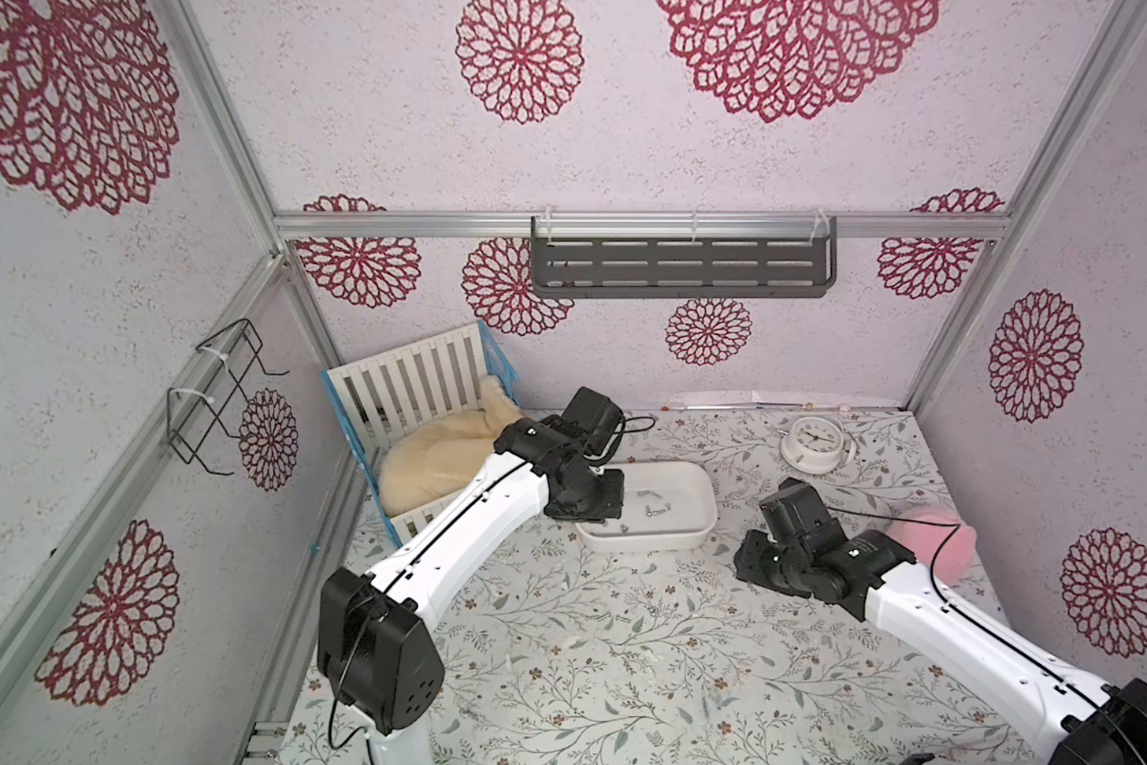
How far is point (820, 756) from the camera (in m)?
0.81
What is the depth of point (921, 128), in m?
0.86
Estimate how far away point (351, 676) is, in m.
0.49
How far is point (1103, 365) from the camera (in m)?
0.82
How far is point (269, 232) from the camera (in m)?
0.93
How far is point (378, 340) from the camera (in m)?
1.12
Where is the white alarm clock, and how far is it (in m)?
(811, 444), 1.128 m
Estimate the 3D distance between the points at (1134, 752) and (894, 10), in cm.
85.5
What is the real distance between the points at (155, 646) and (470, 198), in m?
0.77
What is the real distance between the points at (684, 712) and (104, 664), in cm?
71.7
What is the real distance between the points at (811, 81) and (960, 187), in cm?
31.2
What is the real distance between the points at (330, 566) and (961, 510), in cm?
113.0
